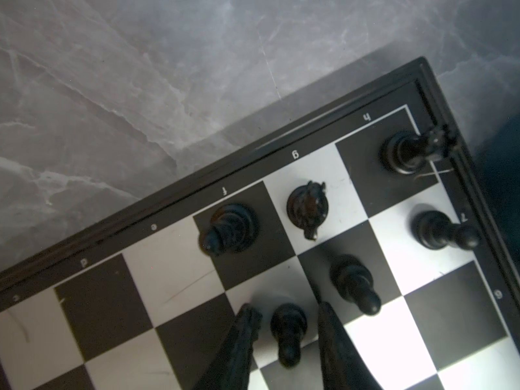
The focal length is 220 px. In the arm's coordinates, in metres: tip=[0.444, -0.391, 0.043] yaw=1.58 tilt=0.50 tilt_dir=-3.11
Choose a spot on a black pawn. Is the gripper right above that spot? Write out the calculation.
Black pawn: pixel (351, 277)
Where the gripper would land: (285, 317)
Gap right in the image ~ 0.027 m
Gap up in the image ~ 0.018 m
Image right, in the arm's axes = (cos(yaw), sin(yaw)) = (cos(1.58), sin(1.58)) = (-0.009, 1.000)
Image up, in the arm's axes = (-sin(yaw), cos(yaw)) = (-1.000, -0.009)
Move = gap right * image right + gap up * image up = 0.027 * (-0.009, 1.000) + 0.018 * (-1.000, -0.009) = (-0.018, 0.027) m
Target = tip + move = (0.444, -0.391) + (-0.018, 0.027) = (0.426, -0.364) m
Length of the move = sqrt((-0.018)**2 + 0.027**2) = 0.032 m
Lined up (within 0.02 m)? 0.032 >= 0.02, so no
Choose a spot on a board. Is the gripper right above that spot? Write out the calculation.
Board: pixel (115, 312)
Where the gripper would land: (285, 317)
Gap right in the image ~ -0.077 m
Gap up in the image ~ 0.000 m
Image right, in the arm's axes = (cos(yaw), sin(yaw)) = (cos(1.58), sin(1.58)) = (-0.009, 1.000)
Image up, in the arm's axes = (-sin(yaw), cos(yaw)) = (-1.000, -0.009)
Move = gap right * image right + gap up * image up = -0.077 * (-0.009, 1.000) + 0.000 * (-1.000, -0.009) = (0.001, -0.077) m
Target = tip + move = (0.444, -0.391) + (0.001, -0.077) = (0.445, -0.468) m
Length of the move = sqrt(0.001**2 + (-0.077)**2) = 0.077 m
Lined up (within 0.02 m)? 0.077 >= 0.02, so no
